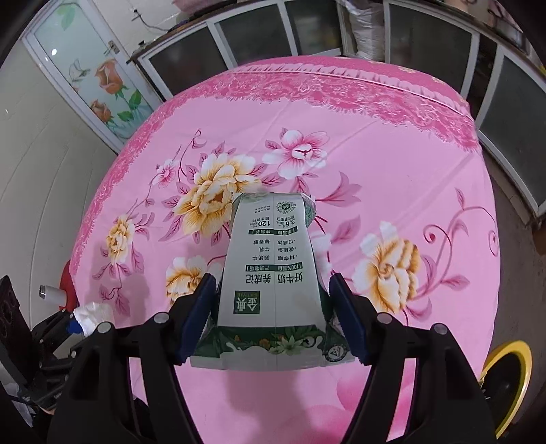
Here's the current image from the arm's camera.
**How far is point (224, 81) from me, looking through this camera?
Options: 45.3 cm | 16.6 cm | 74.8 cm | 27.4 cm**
45.3 cm

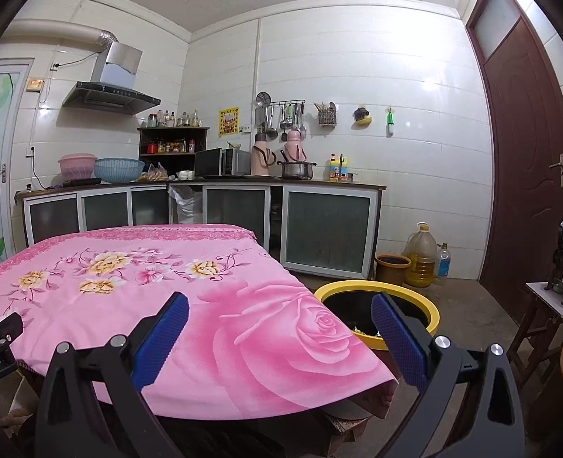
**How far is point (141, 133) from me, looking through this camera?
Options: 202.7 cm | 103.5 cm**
202.7 cm

